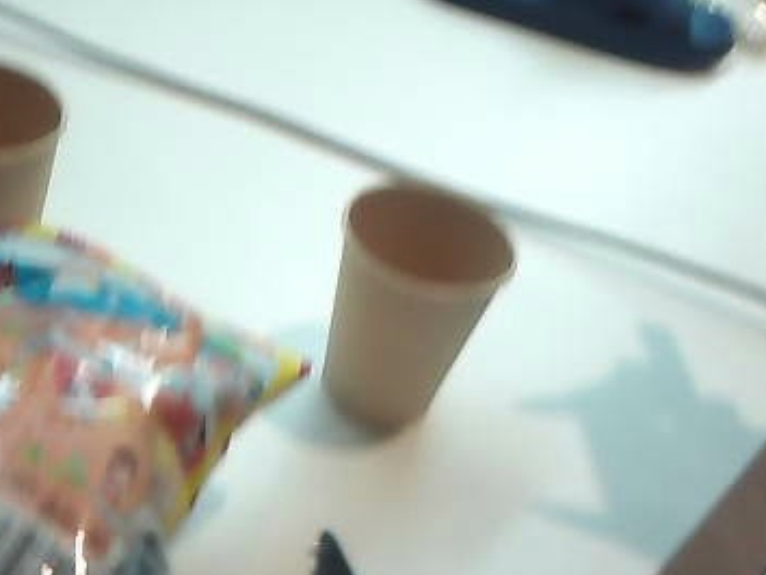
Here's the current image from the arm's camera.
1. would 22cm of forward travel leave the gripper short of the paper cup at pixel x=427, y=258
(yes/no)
Yes
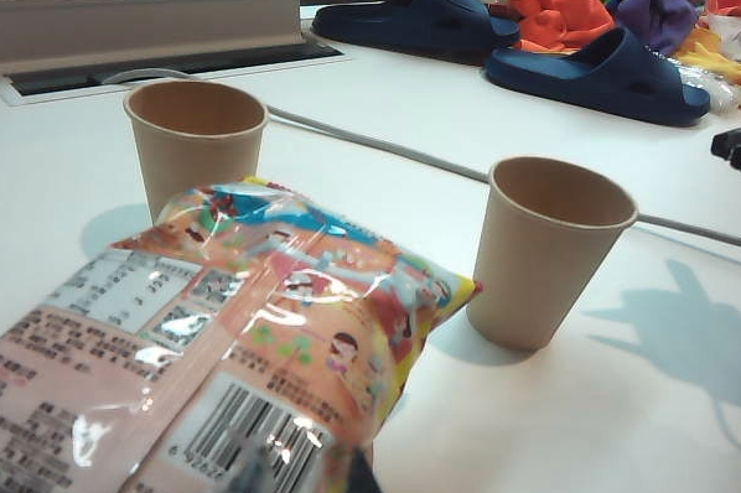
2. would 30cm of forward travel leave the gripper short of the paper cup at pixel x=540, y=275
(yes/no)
No
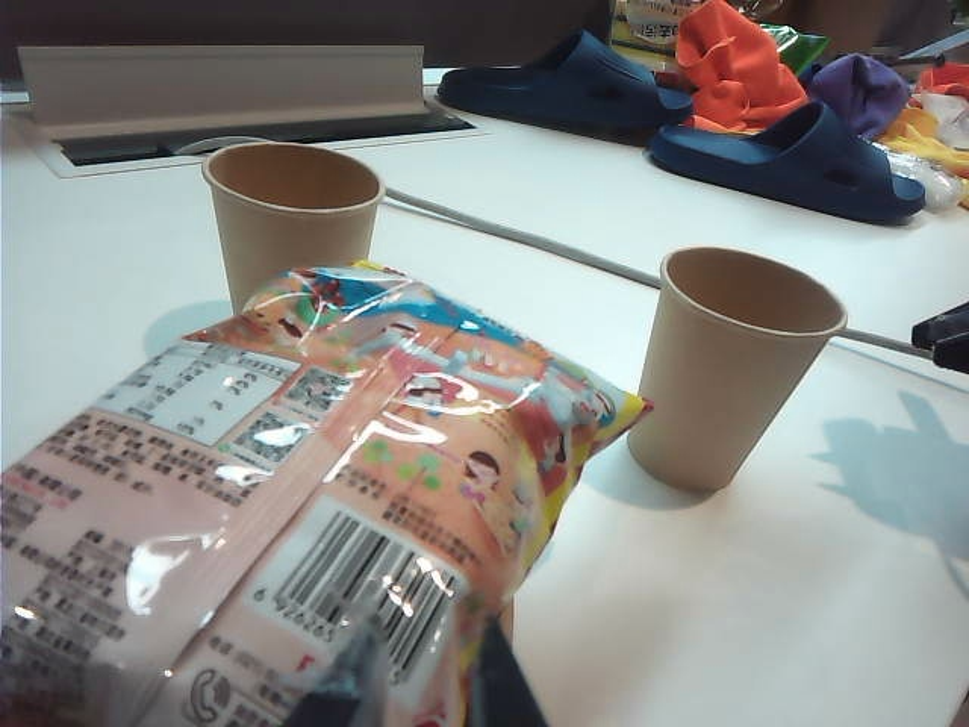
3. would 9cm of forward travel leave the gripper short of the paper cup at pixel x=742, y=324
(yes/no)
Yes
